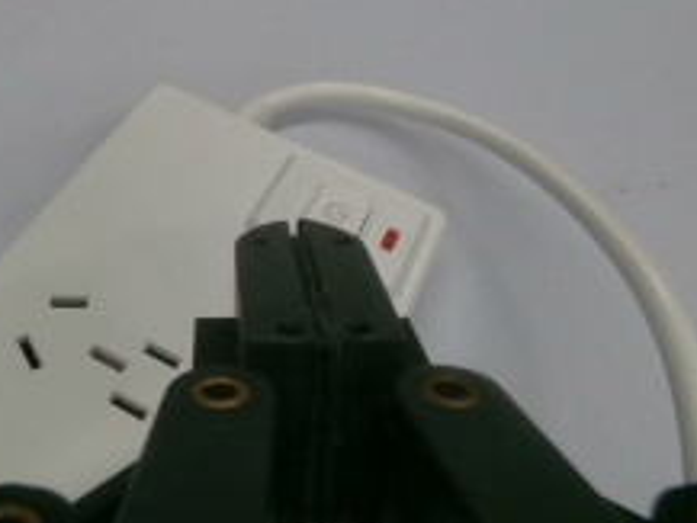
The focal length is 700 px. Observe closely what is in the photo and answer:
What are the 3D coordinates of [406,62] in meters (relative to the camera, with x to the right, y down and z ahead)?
(0.019, -0.070, 0.249)

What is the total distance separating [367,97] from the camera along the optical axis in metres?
0.218

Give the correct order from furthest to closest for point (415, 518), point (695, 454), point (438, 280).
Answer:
point (438, 280) > point (695, 454) > point (415, 518)

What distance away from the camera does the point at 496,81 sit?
0.833 feet

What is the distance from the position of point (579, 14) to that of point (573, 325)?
14.5 centimetres

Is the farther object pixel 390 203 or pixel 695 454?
pixel 390 203

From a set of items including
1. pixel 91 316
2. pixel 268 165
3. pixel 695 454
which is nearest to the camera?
pixel 695 454

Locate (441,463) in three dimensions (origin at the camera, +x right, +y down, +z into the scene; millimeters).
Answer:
(8, 18, 65)

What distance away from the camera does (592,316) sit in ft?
0.678

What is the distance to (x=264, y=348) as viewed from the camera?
0.078m

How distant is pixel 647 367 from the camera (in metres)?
0.201

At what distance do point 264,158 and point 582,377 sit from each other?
0.100m

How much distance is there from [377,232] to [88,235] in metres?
0.068

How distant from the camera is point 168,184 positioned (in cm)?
16.5

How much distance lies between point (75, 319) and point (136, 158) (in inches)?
1.84

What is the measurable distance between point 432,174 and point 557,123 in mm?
55

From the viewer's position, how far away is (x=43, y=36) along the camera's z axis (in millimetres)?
215

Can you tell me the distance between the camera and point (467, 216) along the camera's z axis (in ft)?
0.708

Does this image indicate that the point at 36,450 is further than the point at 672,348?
No

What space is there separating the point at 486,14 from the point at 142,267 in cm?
18.5

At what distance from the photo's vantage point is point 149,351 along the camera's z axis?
0.460 ft

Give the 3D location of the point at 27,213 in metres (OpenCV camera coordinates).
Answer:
(-0.087, -0.013, 0.178)

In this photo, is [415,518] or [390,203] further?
[390,203]
